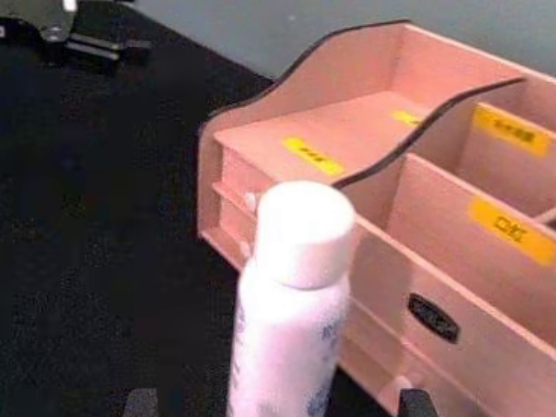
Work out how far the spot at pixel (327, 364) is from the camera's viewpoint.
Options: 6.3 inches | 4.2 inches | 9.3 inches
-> 9.3 inches
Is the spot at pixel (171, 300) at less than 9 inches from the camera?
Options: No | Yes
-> No
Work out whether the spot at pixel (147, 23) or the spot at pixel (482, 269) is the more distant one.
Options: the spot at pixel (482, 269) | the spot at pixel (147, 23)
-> the spot at pixel (147, 23)
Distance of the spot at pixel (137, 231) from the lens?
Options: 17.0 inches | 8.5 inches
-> 17.0 inches
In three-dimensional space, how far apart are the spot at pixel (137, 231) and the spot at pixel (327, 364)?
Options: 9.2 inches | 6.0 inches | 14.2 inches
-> 9.2 inches
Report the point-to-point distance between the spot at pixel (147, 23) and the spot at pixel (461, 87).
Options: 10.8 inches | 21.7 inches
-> 21.7 inches
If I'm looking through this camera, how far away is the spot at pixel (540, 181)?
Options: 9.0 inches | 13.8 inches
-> 13.8 inches
